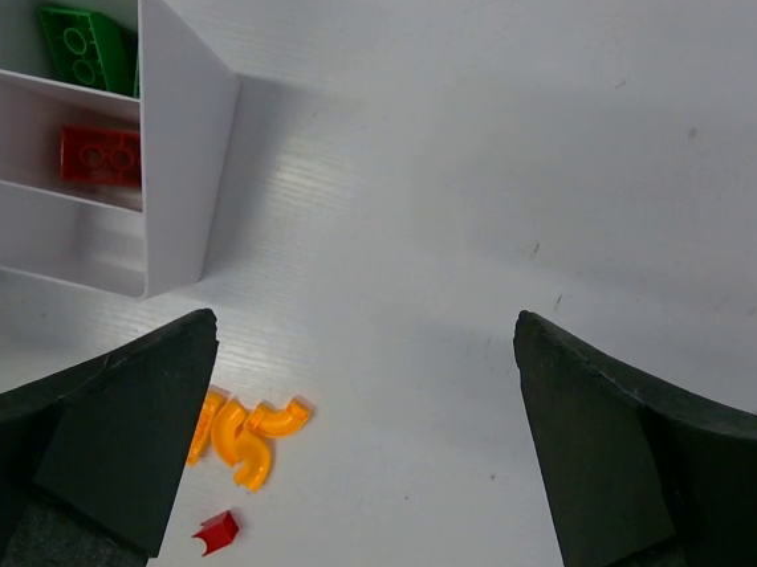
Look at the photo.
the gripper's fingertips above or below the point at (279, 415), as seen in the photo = Above.
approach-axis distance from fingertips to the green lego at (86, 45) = 177 millimeters.
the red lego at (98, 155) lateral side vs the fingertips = Left.
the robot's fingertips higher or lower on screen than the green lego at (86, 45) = Lower.
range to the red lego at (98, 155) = 300 millimeters.
